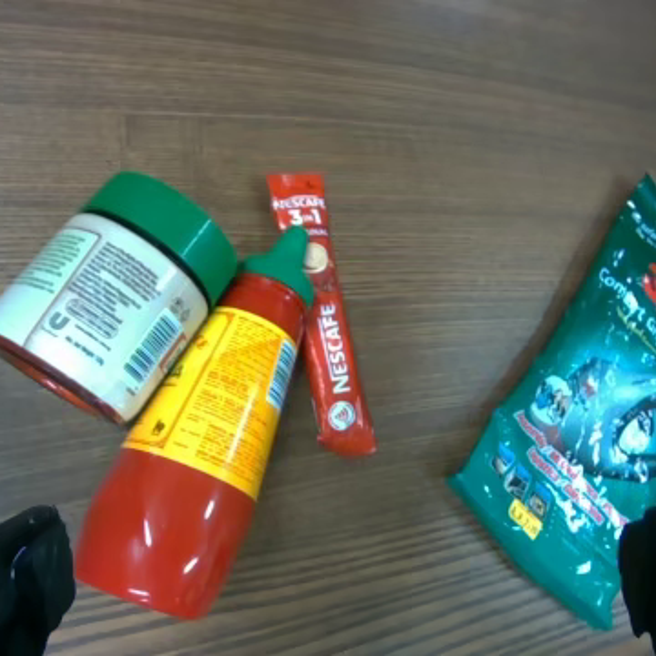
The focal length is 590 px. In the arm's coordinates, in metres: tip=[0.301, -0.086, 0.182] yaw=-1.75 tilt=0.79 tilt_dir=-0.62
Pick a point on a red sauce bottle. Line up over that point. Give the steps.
Red sauce bottle: pixel (168, 516)
Spot straight below the gripper: (201, 501)
Gap right in the image ≈ -0.011 m
Gap up in the image ≈ -0.005 m
Image right, in the arm's axes = (cos(yaw), sin(yaw)) = (cos(-1.75), sin(-1.75)) = (-0.178, -0.984)
Image up, in the arm's axes = (-sin(yaw), cos(yaw)) = (0.984, -0.178)
Move = gap right · image right + gap up · image up = -0.011 · (-0.178, -0.984) + (-0.005) · (0.984, -0.178) = (-0.003, 0.012) m
Goal = tip + move = (0.301, -0.086) + (-0.003, 0.012) = (0.298, -0.074) m
Distance to move = √((-0.003)² + 0.012²) = 0.012 m
Lined up already (within 0.02 m)? 0.012 < 0.02, so yes
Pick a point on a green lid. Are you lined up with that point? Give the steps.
Green lid: pixel (137, 199)
Spot straight below the gripper: (201, 501)
Gap right in the image ≈ -0.033 m
Gap up in the image ≈ 0.112 m
Image right, in the arm's axes = (cos(yaw), sin(yaw)) = (cos(-1.75), sin(-1.75)) = (-0.178, -0.984)
Image up, in the arm's axes = (-sin(yaw), cos(yaw)) = (0.984, -0.178)
Move = gap right · image right + gap up · image up = -0.033 · (-0.178, -0.984) + 0.112 · (0.984, -0.178) = (0.116, 0.013) m
Goal = tip + move = (0.301, -0.086) + (0.116, 0.013) = (0.417, -0.073) m
Distance to move = √(0.116² + 0.013²) = 0.117 m
Lined up (within 0.02 m)? 0.117 ≥ 0.02, so no
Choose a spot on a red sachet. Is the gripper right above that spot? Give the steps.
Red sachet: pixel (294, 188)
Spot straight below the gripper: (201, 501)
Gap right in the image ≈ 0.045 m
Gap up in the image ≈ 0.159 m
Image right, in the arm's axes = (cos(yaw), sin(yaw)) = (cos(-1.75), sin(-1.75)) = (-0.178, -0.984)
Image up, in the arm's axes = (-sin(yaw), cos(yaw)) = (0.984, -0.178)
Move = gap right · image right + gap up · image up = 0.045 · (-0.178, -0.984) + 0.159 · (0.984, -0.178) = (0.148, -0.073) m
Goal = tip + move = (0.301, -0.086) + (0.148, -0.073) = (0.449, -0.159) m
Distance to move = √(0.148² + (-0.073)²) = 0.165 m
Lined up (within 0.02 m)? 0.165 ≥ 0.02, so no
